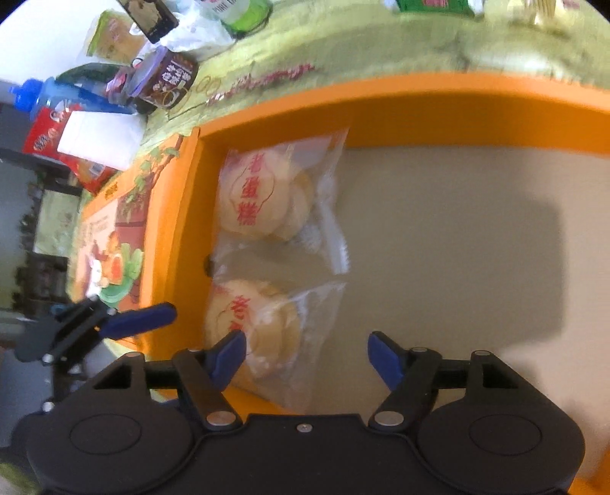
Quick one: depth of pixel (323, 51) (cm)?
23.0
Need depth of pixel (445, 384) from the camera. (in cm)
8.1
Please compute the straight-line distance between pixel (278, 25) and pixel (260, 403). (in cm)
43.7
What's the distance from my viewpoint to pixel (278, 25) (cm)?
27.7
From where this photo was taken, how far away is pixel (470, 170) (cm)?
15.3
